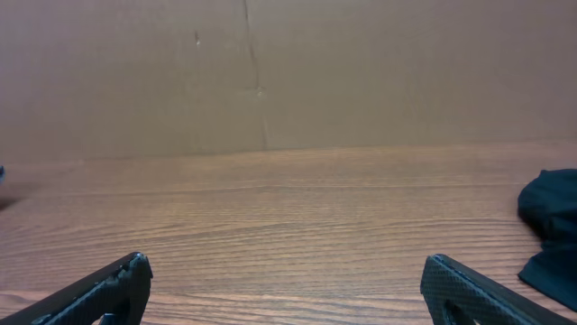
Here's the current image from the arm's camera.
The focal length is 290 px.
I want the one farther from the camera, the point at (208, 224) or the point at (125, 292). point at (208, 224)
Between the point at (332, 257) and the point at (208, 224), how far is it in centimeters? 19
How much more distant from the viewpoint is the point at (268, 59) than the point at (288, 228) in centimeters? 16
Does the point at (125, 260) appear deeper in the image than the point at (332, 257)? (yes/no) no
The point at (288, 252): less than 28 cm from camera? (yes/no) no
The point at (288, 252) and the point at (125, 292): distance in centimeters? 29
